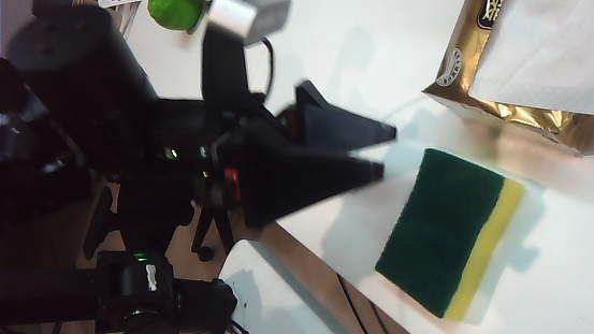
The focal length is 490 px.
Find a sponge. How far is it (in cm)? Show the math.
Position in the image: (459, 209)
Edges: (418, 300), (476, 165)
Apparent size = sqrt((476 - 418)**2 + (300 - 165)**2) = 147 px
Actual size ~ 10.0 cm
Depth = focal length * actual size / apparent size = 490 * 10.0 / 147 = 33.3 cm
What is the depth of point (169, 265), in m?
0.516
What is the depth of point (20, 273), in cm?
45.3
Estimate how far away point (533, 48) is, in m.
0.271
